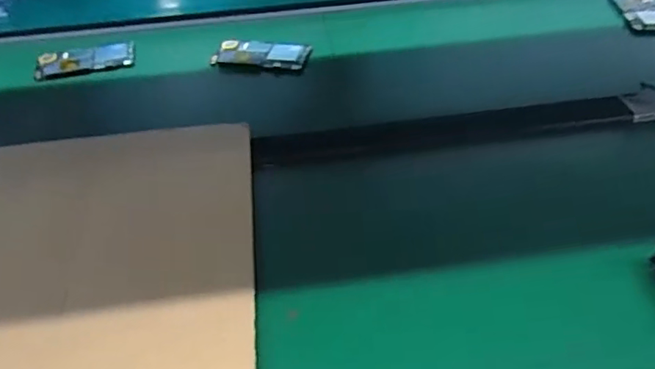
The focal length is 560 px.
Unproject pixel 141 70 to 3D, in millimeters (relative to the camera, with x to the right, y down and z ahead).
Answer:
(-246, -151, 741)

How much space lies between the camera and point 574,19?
0.795 m

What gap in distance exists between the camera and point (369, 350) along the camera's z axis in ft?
1.447

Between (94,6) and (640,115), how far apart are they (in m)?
0.849

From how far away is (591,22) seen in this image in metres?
0.782

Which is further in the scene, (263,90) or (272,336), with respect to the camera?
(263,90)

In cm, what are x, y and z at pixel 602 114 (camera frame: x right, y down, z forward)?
(30.1, -7.7, 61.3)

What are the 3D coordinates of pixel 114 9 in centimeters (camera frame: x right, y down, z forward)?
(-37.6, -30.9, 99.0)

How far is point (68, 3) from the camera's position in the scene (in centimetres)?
92.6

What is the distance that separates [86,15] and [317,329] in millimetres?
765

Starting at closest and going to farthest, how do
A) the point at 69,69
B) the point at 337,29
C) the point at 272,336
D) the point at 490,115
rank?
the point at 272,336 < the point at 490,115 < the point at 69,69 < the point at 337,29

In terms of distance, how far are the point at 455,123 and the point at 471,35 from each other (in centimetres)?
25.3

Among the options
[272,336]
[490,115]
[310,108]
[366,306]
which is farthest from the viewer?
[310,108]

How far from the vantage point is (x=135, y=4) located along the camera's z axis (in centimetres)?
102.0

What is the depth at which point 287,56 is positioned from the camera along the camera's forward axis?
71.2 centimetres

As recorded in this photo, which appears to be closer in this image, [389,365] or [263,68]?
[389,365]

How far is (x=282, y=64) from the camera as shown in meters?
0.705

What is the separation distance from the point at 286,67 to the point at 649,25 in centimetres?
48.6

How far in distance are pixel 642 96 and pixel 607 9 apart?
0.830 feet

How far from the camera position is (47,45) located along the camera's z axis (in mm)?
898

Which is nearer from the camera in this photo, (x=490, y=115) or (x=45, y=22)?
(x=490, y=115)

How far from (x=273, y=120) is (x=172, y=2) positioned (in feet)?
0.977

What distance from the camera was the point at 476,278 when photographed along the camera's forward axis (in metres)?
0.493
